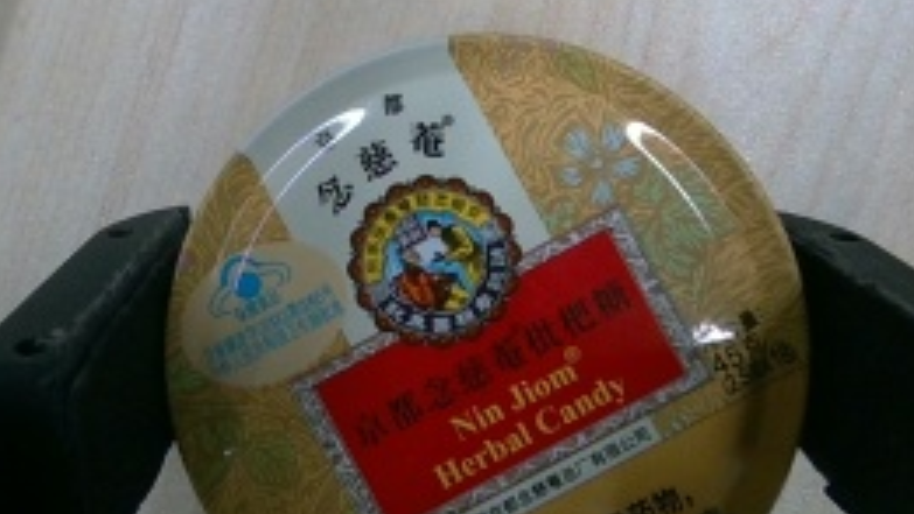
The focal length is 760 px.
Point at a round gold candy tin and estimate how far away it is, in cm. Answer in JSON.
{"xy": [488, 354], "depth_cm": 7.1}
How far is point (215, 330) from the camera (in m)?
0.07
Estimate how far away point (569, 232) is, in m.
0.07
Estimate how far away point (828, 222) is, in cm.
10.5
